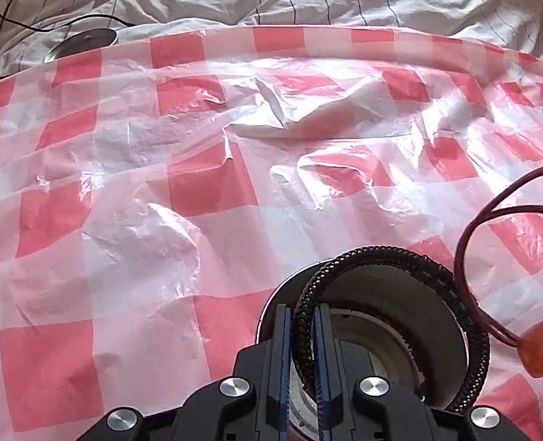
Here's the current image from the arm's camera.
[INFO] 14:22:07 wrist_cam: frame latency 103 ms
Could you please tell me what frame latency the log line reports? 103 ms
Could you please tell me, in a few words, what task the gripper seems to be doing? Moving a braided loop at a tin
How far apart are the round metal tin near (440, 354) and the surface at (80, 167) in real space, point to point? 10.2 inches
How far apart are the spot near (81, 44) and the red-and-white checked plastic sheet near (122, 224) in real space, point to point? 12.9 inches
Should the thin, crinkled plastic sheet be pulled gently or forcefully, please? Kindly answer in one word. Gently
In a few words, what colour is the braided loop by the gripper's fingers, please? Black
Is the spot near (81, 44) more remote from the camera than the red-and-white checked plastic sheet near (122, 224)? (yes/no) yes
